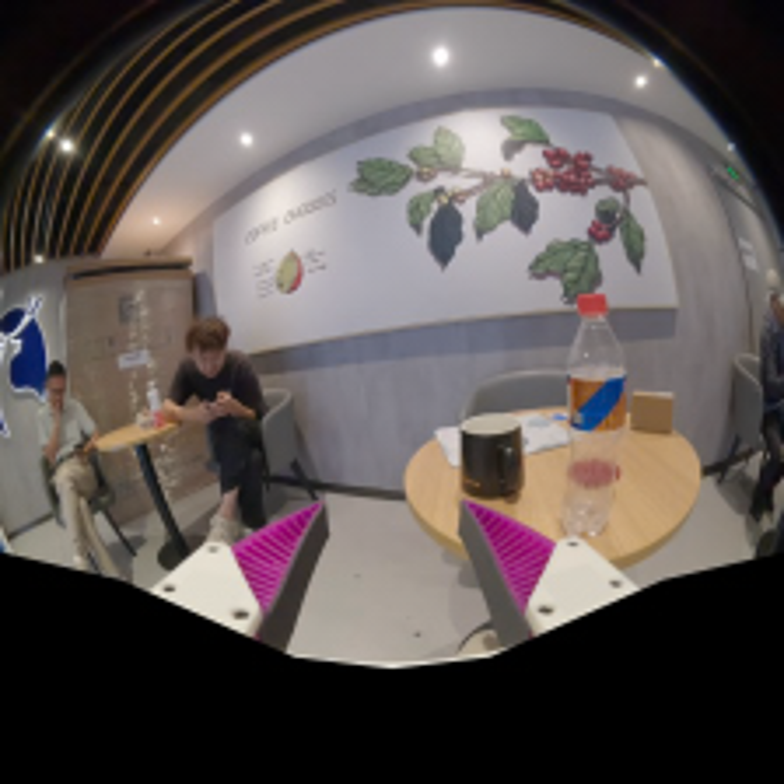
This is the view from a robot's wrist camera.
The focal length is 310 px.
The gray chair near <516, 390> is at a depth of one hundred twenty-two centimetres.
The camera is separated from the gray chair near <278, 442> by one hundred sixty-three centimetres.
